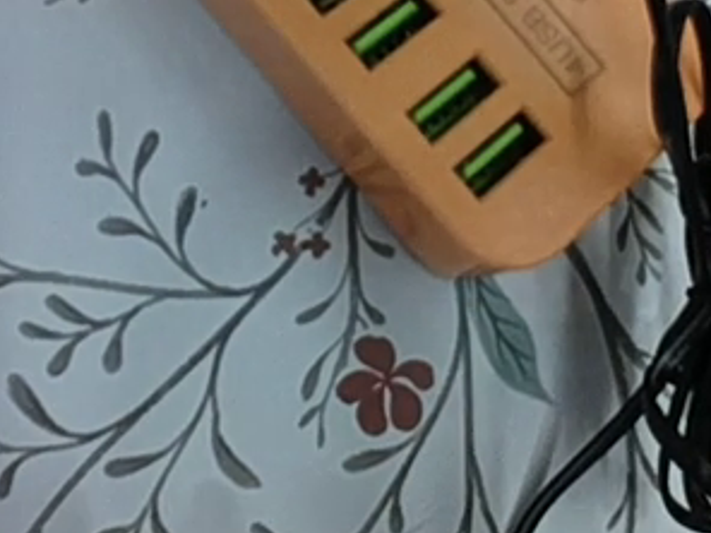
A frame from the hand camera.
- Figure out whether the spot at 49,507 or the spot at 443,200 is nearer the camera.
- the spot at 443,200
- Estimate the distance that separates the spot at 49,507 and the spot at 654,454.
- roughly 10.6 cm
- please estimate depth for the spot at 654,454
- roughly 13.9 cm
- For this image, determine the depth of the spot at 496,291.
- roughly 13.6 cm
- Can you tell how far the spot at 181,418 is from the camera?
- roughly 13.2 cm
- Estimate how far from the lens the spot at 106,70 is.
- roughly 13.1 cm
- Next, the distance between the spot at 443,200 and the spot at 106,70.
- roughly 6.4 cm
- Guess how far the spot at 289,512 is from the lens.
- roughly 13.4 cm
